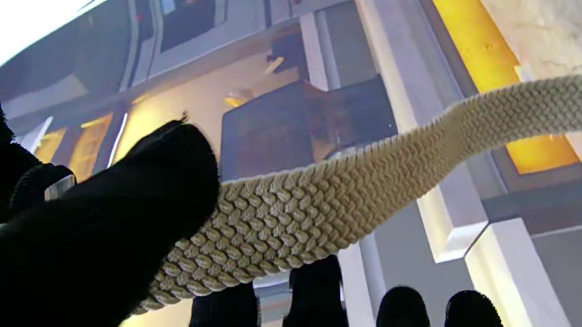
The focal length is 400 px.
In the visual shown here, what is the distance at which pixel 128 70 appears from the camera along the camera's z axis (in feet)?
2.744

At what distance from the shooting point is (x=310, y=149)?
1.750 feet

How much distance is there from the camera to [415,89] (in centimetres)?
53.2

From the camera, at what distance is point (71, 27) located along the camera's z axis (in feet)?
3.407

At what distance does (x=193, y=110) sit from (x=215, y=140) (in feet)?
0.317

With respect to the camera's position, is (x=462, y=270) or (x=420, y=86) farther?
(x=420, y=86)

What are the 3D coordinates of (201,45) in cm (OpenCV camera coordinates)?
(-16.6, -22.0, 78.2)

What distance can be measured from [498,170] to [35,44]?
1127 millimetres

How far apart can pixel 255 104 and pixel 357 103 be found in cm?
16.5

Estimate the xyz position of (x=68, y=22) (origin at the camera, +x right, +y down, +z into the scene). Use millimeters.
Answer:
(-548, -348, 1054)

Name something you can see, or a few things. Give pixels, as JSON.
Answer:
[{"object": "woven beige belt", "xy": [334, 187]}]

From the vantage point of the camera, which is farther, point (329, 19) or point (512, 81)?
point (329, 19)

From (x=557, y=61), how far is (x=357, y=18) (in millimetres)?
339

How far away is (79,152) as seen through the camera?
743mm

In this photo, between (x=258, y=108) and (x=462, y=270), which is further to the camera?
(x=258, y=108)

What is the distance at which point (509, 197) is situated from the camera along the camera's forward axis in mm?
413

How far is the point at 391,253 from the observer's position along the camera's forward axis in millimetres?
416

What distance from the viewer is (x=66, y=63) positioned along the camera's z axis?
37.62 inches
